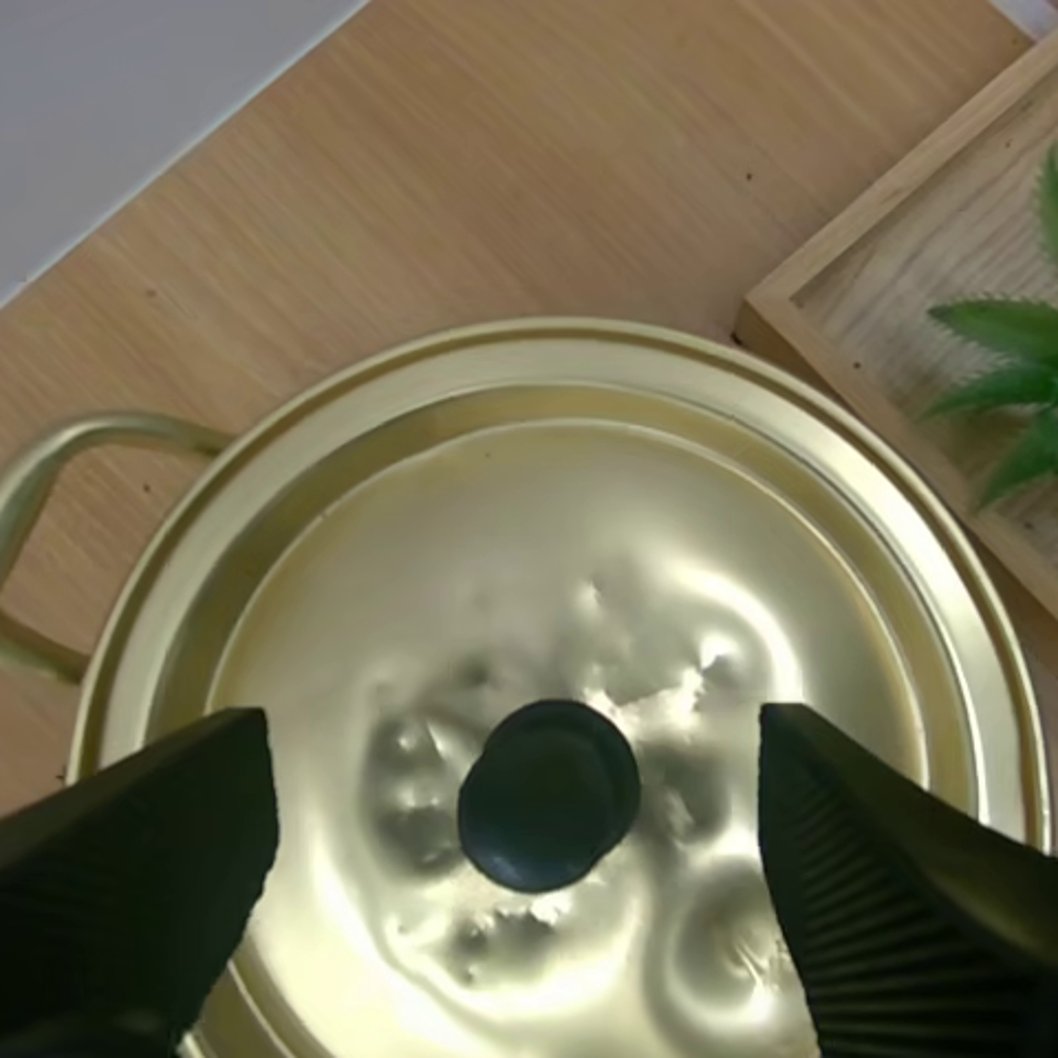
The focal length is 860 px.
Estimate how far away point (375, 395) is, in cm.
15.7
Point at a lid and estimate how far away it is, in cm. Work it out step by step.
Position in the image: (613, 505)
Edges: (82, 688), (1030, 688)
Apparent span = 1030 - 82 = 948 px
True span ~ 16.6 cm
Distance from the camera = focal length * true span / apparent span = 860 * 16.6 / 948 = 15.1 cm
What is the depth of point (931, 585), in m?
0.152
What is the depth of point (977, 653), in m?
0.150
